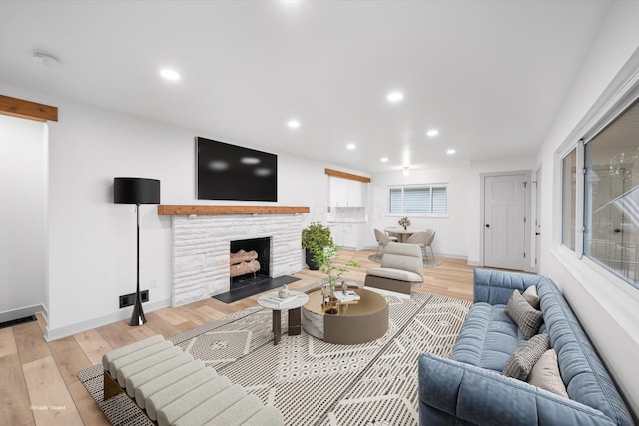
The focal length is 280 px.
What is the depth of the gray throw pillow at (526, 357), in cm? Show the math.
Endpoints: (544, 333), (512, 378)
Actual span ≈ 29.4 cm
Span in the image = √((544 - 512)² + (378 - 333)²) = 55 px
Distance = focal length × actual span / span in the image = 280 × 29.4 / 55 = 149.7 cm
